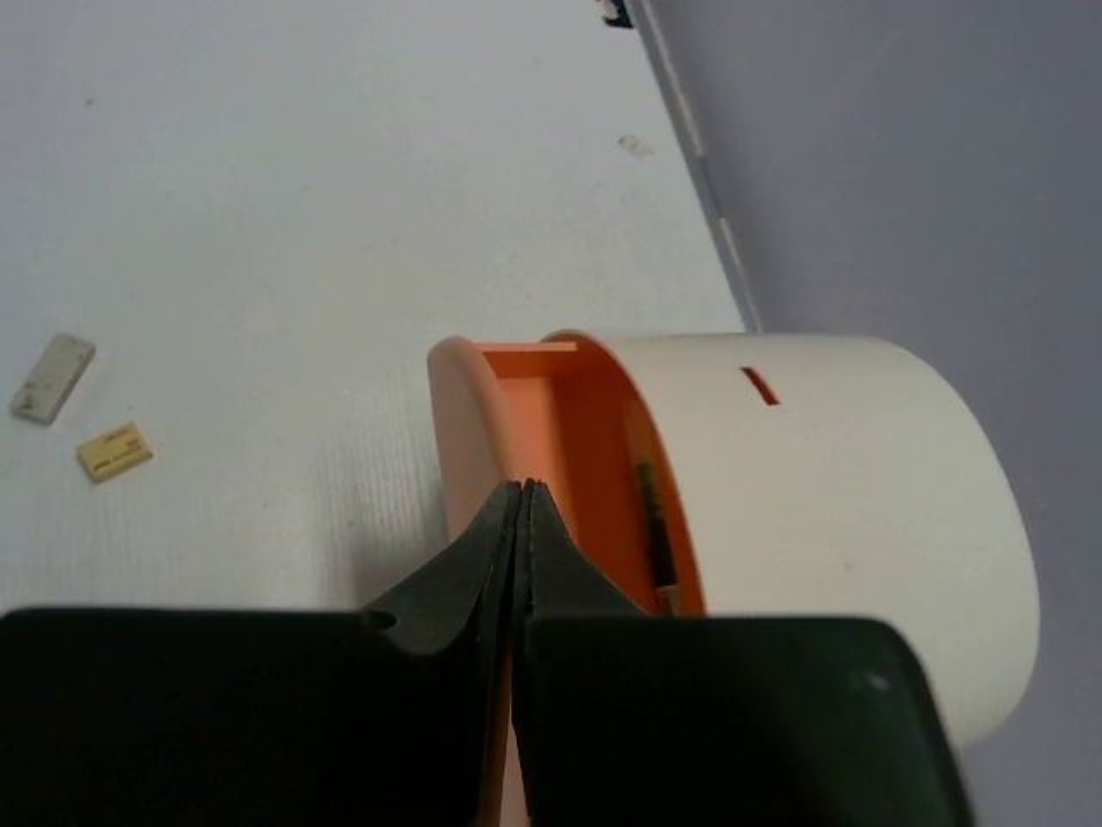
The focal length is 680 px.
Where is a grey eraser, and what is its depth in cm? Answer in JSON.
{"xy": [52, 379], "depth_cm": 39.1}
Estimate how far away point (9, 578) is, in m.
0.360
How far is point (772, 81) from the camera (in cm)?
59.9
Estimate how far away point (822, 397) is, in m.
0.275
